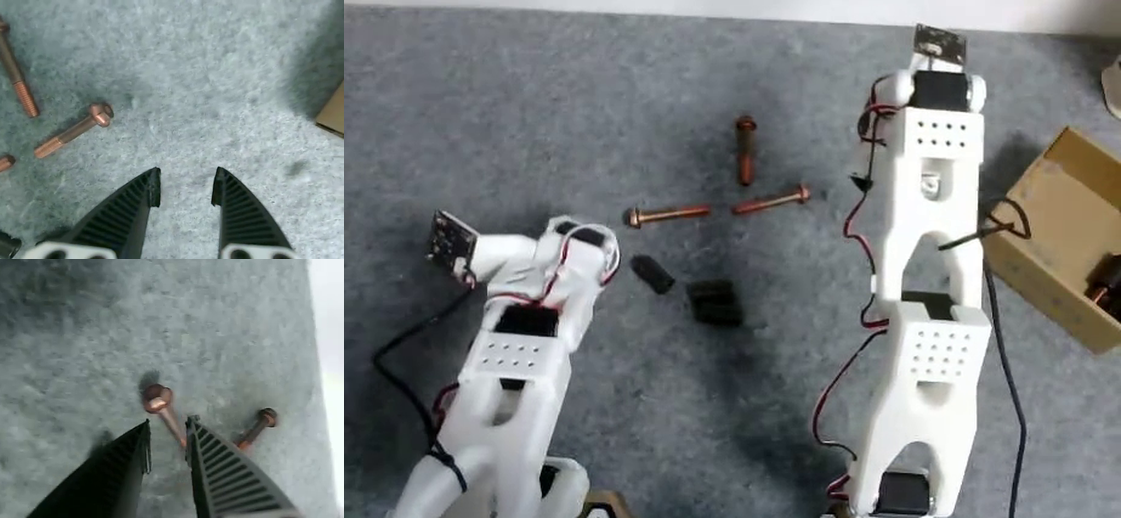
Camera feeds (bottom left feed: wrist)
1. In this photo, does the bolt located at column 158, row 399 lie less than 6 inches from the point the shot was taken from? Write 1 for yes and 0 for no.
0
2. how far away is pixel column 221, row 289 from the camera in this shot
9.8 inches from the camera.
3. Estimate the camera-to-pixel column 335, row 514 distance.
That's 20.9 inches.
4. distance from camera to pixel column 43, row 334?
Roughly 6.0 inches from the viewpoint.
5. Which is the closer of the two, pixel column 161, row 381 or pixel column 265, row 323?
Pixel column 161, row 381 is closer.
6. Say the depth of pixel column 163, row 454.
The depth is 8.7 inches.
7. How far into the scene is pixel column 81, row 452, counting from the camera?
Pixel column 81, row 452 sits about 6.9 inches away.
